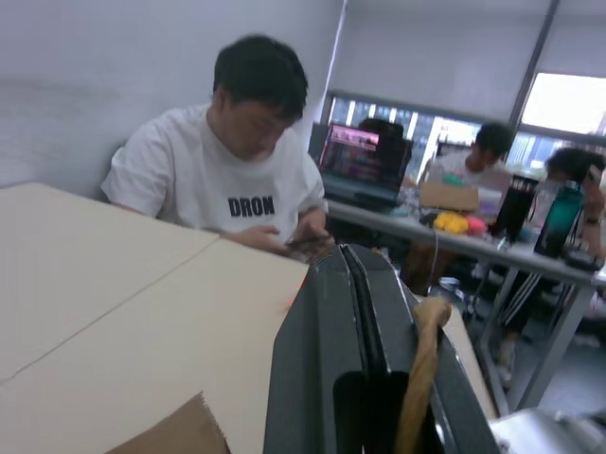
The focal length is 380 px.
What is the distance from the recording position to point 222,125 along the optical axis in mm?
845

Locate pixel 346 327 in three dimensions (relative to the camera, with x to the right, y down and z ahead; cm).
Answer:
(0.8, 1.6, 6.4)

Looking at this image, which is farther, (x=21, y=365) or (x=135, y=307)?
(x=135, y=307)

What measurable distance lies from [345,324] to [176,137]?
0.896 m

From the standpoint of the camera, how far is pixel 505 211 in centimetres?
104.1

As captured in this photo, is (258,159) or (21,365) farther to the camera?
(258,159)

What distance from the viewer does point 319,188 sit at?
43.25 inches

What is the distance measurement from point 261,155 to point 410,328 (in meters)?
0.890

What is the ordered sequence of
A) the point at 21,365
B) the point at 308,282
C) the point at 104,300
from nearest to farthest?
the point at 308,282, the point at 21,365, the point at 104,300

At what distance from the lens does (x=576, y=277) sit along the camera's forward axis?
1070 millimetres

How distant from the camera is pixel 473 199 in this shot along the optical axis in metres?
1.241

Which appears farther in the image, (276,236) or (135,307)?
(276,236)

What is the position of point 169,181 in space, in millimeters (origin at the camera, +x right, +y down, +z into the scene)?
(-311, -119, 874)

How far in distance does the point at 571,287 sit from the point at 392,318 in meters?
1.300

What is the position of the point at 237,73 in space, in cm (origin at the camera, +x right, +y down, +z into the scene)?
(-13.3, -32.7, 76.6)

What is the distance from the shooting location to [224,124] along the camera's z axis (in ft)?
2.751

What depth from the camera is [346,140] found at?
1.513 m

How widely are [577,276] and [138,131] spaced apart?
4.111 feet

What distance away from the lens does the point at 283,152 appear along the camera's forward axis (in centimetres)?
99.4

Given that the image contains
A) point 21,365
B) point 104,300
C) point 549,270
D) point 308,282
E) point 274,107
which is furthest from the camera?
point 549,270

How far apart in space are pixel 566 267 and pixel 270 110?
993mm

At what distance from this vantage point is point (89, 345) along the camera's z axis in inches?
13.79

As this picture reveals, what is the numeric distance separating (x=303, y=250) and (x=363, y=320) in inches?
35.90
